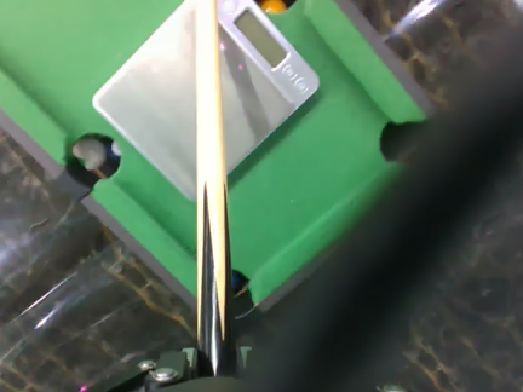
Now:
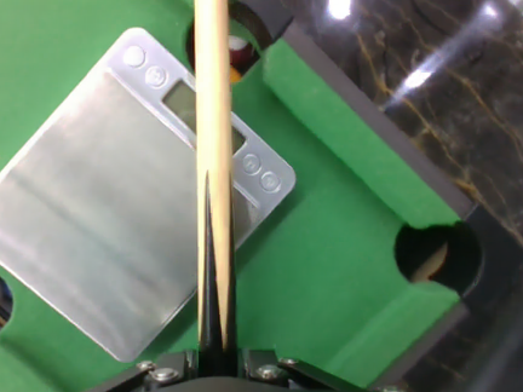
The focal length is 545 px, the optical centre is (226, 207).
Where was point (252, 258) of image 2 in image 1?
[282, 139]
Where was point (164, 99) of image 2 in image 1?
[235, 22]
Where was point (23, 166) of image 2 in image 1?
[137, 66]
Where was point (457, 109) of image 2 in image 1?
[440, 42]
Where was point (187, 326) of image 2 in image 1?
[237, 181]
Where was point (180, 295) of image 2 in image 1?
[236, 159]
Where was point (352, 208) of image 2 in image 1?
[356, 108]
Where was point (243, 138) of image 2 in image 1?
[286, 52]
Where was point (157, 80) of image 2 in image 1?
[232, 8]
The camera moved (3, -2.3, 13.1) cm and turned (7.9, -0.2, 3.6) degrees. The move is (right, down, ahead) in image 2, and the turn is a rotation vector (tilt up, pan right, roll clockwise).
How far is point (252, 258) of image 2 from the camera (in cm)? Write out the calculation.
Same point in image 1: (282, 139)
Lens distortion: small
With the camera's turn undone = (282, 139) rotated by (-7.9, 0.2, -3.6) degrees = (281, 211)
Shift in y = 211 − 258 = -47 px
Pixels from centre = 211 − 207 = 4 px
Depth = (focal length × move down − pixels from centre × move ahead) ÷ shift = (545 × (-2.3) − 4 × 13.1) ÷ (-47) = (-1253.5 − 52.4) ÷ (-47) = -1305.9 ÷ (-47) = 27.8 cm
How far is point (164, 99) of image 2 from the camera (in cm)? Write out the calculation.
Same point in image 1: (235, 22)
Lens distortion: small
With the camera's turn undone = (235, 22) rotated by (-7.9, 0.2, -3.6) degrees = (228, 102)
Shift in x = 228 − 164 = 64 px
Pixels from centre = 228 − 226 = 2 px
Depth = (focal length × move right − pixels from centre × move ahead) ÷ shift = (545 × 3 − 2 × 13.1) ÷ 64 = (1635 − 26.2) ÷ 64 = 1608.8 ÷ 64 = 25.1 cm
